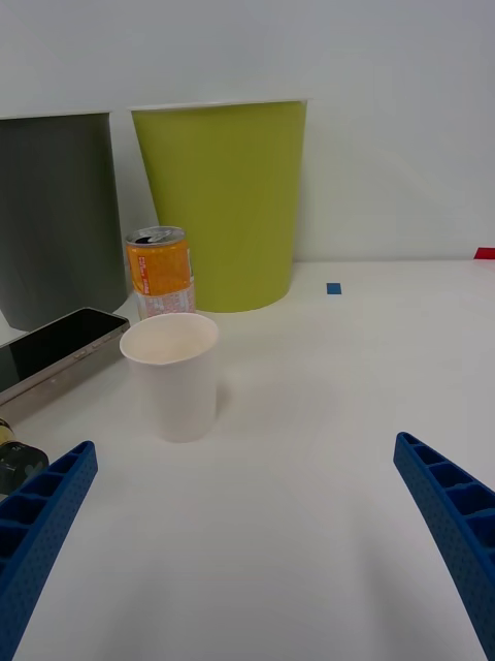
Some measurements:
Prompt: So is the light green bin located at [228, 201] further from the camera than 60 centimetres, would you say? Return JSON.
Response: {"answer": false}

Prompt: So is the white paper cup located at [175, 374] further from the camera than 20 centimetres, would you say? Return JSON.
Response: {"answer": true}

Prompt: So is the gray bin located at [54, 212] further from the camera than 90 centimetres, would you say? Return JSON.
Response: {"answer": false}

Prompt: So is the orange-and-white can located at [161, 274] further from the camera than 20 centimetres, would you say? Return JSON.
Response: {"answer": true}

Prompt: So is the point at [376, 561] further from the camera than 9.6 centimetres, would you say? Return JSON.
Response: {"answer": true}

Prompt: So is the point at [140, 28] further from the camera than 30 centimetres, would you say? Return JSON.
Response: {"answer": true}

